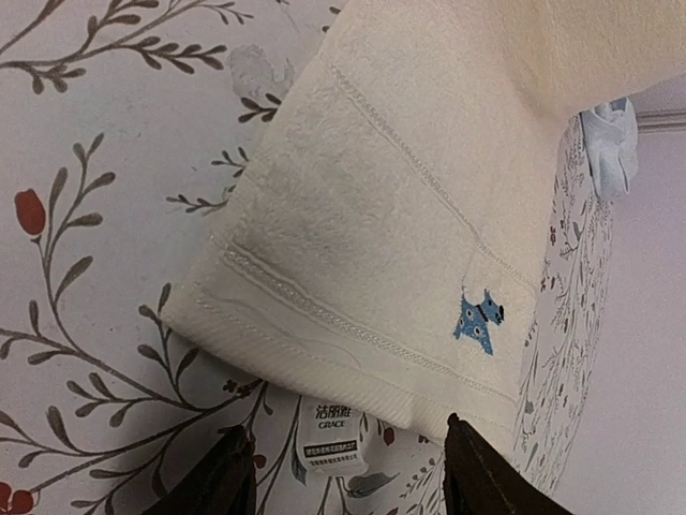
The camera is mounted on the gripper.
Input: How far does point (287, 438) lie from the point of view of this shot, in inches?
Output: 4.3 inches
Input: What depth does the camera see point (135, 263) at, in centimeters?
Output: 7.9 centimeters
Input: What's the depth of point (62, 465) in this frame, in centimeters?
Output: 6.2 centimeters
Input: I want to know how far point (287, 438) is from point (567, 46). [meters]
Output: 0.237 meters
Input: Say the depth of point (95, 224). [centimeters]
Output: 7.2 centimeters
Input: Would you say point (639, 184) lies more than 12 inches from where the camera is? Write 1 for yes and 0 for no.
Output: 1
